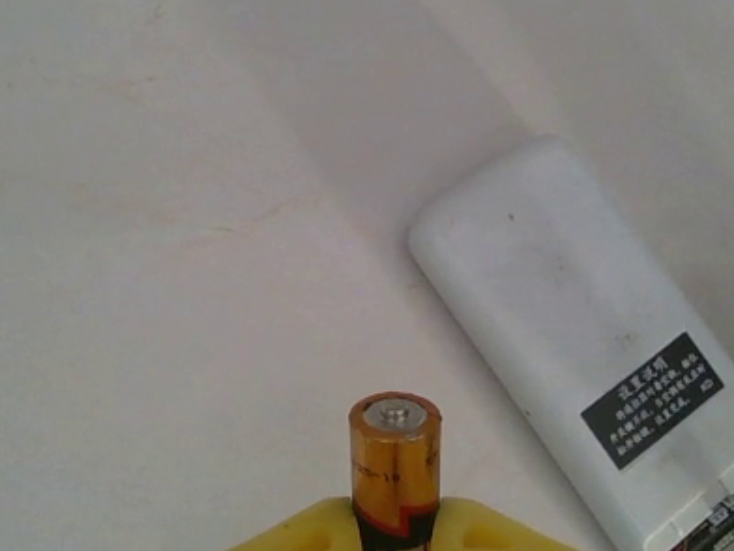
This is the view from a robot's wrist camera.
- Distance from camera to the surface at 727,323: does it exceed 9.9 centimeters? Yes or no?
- yes
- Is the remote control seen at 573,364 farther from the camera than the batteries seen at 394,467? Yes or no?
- yes
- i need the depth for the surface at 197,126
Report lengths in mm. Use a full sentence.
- In this image, the depth of the surface at 197,126 is roughly 202 millimeters.
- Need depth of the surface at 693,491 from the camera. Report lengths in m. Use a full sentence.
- The surface at 693,491 sits 0.179 meters from the camera.
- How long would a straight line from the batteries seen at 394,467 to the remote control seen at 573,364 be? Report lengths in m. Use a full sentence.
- distance from the batteries seen at 394,467 to the remote control seen at 573,364 is roughly 0.113 meters
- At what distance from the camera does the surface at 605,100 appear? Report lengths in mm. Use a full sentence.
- The surface at 605,100 has a depth from the camera of 219 millimeters.
